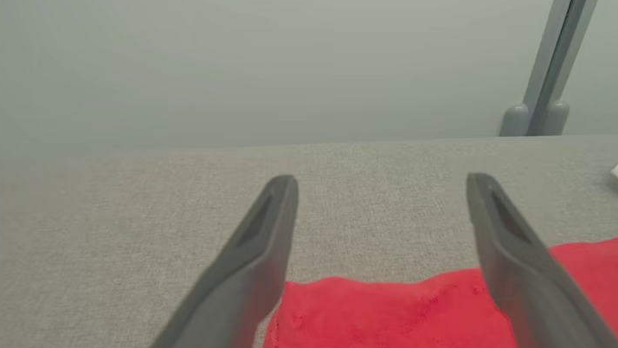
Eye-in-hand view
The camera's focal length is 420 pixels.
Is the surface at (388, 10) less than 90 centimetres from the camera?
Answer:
yes
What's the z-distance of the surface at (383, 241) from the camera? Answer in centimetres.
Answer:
about 26.6 centimetres
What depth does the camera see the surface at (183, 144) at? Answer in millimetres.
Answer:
about 654 millimetres
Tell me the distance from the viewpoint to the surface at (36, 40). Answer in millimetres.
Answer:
about 560 millimetres
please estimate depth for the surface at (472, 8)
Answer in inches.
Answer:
about 21.1 inches
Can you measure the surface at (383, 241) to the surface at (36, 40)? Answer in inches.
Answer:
about 20.5 inches
